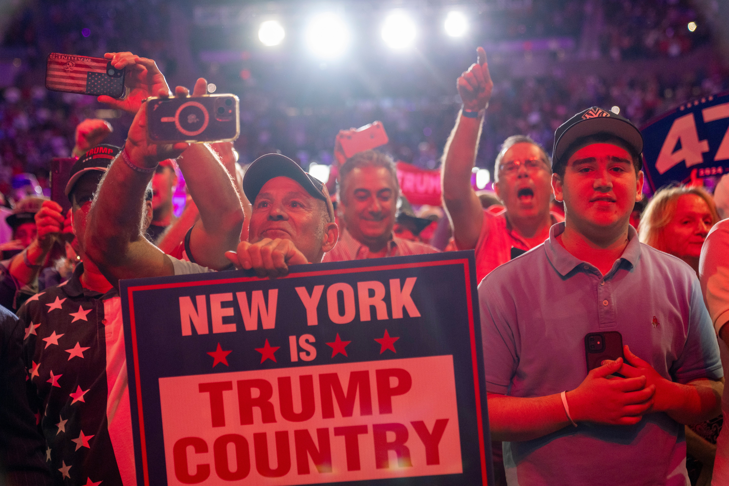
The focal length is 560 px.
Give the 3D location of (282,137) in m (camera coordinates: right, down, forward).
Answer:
(-2.69, -3.44, 18.16)

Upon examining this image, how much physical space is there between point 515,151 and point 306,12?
14242mm

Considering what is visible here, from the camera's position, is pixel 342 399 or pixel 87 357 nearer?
pixel 342 399

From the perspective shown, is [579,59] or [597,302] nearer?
[597,302]

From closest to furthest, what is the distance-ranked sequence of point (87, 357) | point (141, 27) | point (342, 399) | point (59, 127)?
point (342, 399) → point (87, 357) → point (59, 127) → point (141, 27)

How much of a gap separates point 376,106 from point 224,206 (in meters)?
17.5

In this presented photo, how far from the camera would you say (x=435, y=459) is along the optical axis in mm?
1288

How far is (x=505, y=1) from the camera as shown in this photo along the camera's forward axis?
1884cm

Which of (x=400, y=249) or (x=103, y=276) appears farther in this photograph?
(x=400, y=249)

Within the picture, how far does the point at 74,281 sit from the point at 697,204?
2547 millimetres

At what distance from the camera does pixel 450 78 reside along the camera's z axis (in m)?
19.0

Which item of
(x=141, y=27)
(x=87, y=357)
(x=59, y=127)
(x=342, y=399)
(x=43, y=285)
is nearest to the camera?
(x=342, y=399)

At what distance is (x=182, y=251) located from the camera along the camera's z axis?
2.19 meters

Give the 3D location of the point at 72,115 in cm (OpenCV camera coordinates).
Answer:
(-842, -367, 1606)

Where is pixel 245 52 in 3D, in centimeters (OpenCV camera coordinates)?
(-437, -698, 2041)

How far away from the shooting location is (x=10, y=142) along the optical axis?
48.4ft

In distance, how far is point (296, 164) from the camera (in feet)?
6.09

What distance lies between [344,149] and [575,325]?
248 cm

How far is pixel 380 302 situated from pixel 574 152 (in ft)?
2.49

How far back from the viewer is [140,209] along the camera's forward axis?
4.98 feet

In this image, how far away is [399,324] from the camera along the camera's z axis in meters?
1.32

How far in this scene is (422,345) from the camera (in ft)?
4.30

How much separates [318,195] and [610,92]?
17.8m
